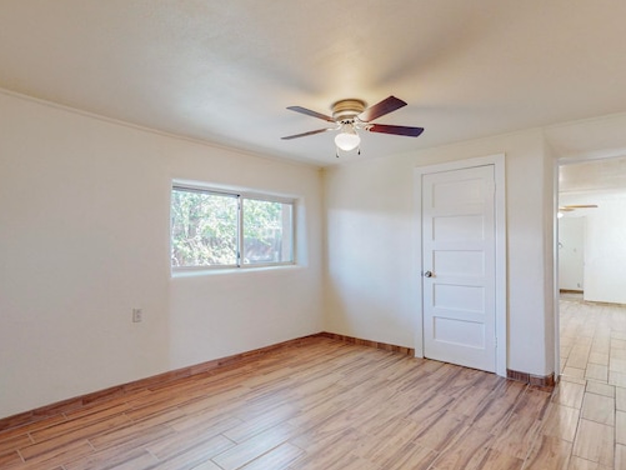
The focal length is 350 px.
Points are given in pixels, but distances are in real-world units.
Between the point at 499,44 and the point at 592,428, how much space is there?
2700 millimetres

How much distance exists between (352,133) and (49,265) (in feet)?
8.38

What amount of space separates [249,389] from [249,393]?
8cm

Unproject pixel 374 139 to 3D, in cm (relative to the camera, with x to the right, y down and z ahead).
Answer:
(65, -100, 364)

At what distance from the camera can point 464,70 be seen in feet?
7.03

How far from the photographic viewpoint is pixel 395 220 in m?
4.29

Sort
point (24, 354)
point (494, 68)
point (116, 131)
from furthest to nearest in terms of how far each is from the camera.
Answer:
point (116, 131)
point (24, 354)
point (494, 68)

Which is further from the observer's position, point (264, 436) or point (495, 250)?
point (495, 250)

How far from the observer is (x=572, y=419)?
254cm

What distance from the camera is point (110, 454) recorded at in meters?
2.23

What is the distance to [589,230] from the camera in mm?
7686

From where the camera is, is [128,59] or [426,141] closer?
[128,59]

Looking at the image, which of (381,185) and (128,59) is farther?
(381,185)

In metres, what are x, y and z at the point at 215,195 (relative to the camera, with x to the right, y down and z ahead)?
(-1.10, -0.45, 4.05)

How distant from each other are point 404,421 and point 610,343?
389 centimetres

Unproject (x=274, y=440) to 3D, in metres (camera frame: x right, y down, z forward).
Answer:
(-0.26, 1.39, 2.33)

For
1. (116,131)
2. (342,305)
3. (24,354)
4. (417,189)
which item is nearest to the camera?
(24,354)

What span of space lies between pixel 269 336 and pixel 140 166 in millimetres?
2388

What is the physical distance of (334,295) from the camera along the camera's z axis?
16.2 feet

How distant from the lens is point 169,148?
3528mm

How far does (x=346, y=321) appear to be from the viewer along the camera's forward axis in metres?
4.76

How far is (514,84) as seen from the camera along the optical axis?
2321 mm

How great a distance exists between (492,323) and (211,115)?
332cm
